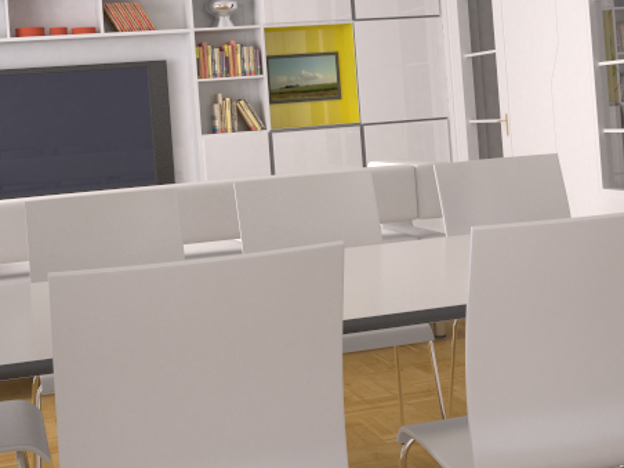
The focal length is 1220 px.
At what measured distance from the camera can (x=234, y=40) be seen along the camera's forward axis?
31.0ft

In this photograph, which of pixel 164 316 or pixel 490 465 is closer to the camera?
pixel 164 316

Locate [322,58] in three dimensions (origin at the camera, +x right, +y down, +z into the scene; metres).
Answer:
(0.08, -1.42, 9.84)

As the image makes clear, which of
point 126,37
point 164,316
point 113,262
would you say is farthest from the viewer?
point 126,37

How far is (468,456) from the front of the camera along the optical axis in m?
2.39

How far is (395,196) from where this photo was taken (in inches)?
227

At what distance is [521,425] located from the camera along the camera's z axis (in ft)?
7.26

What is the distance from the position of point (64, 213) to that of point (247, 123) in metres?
5.72

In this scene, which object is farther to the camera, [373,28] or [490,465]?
[373,28]

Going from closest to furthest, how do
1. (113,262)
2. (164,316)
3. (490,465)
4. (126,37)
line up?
(164,316), (490,465), (113,262), (126,37)

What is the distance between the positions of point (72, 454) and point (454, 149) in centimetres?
797

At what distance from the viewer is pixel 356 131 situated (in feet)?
31.7

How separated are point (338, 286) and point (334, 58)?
26.1 feet

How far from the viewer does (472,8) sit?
959cm

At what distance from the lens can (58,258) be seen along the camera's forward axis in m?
3.89

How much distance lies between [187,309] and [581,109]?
597 cm

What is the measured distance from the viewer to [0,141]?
9209mm

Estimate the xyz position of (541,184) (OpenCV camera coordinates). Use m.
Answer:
(0.82, -0.17, 4.31)

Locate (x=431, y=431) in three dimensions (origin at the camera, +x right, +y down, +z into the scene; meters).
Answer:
(0.24, 0.40, 2.54)

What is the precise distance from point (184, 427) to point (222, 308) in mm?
211

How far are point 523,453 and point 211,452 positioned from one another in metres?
0.56

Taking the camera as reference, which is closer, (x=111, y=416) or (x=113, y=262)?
(x=111, y=416)

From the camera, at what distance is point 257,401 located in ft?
6.81
